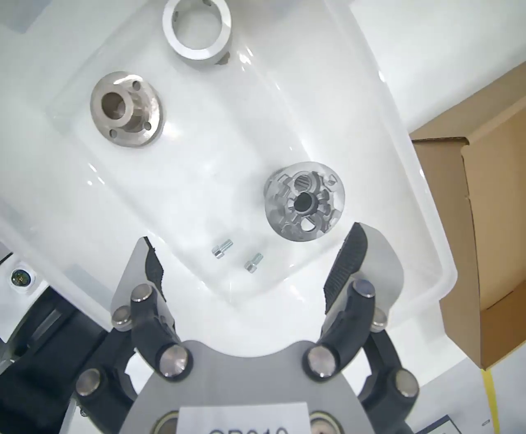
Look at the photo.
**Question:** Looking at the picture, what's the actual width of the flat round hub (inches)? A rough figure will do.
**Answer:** That'd be about 2 inches.

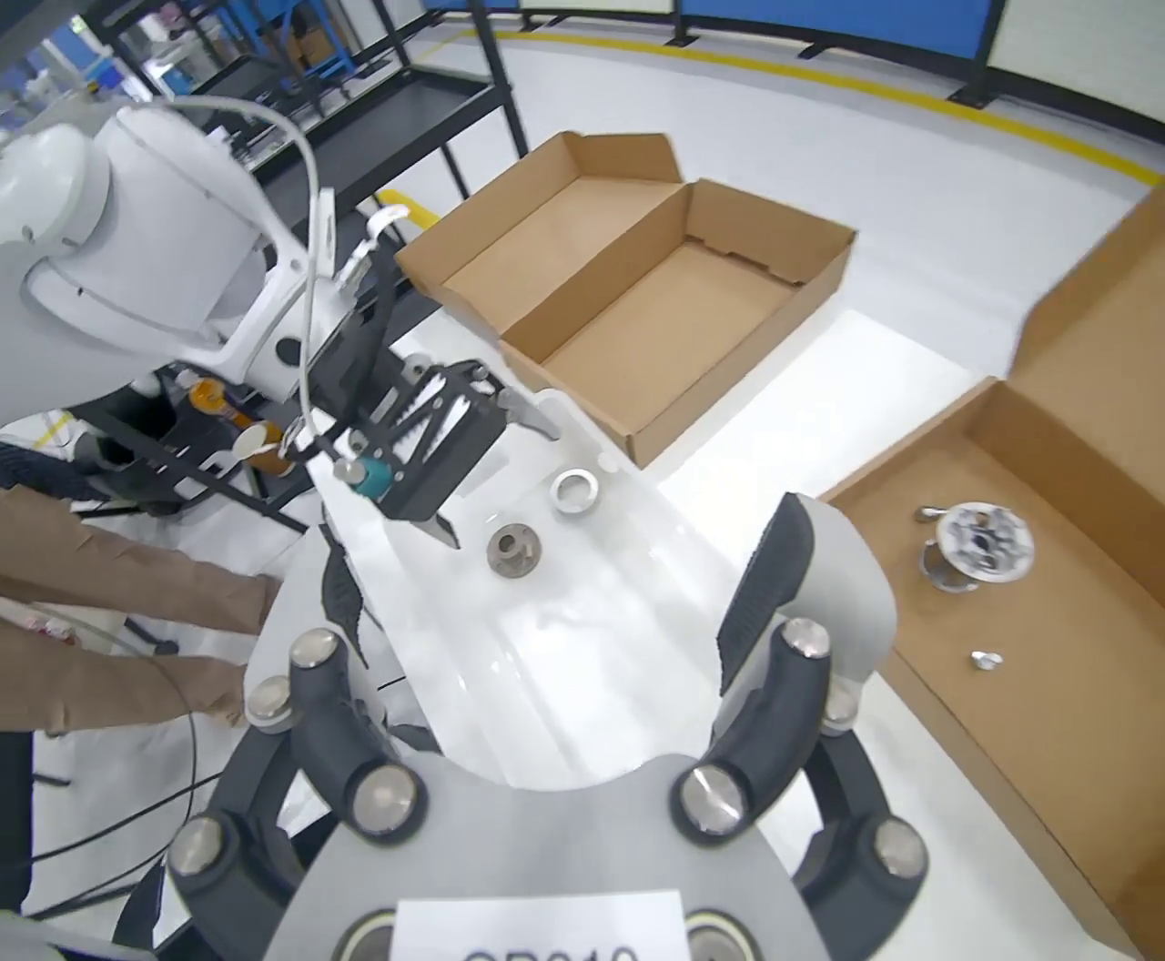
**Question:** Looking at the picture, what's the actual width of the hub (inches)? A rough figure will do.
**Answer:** That'd be about 2 inches.

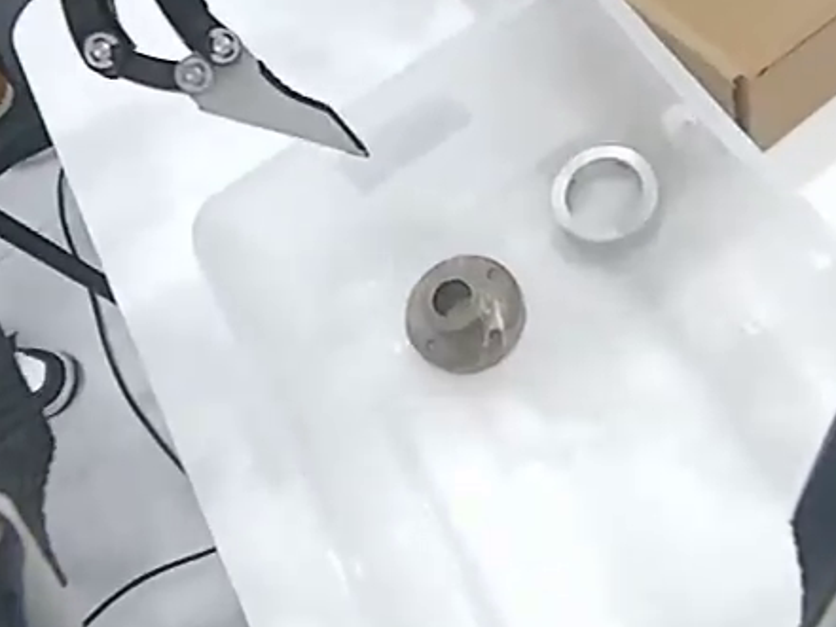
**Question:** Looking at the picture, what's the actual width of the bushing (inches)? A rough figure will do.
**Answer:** That'd be about 2 inches.

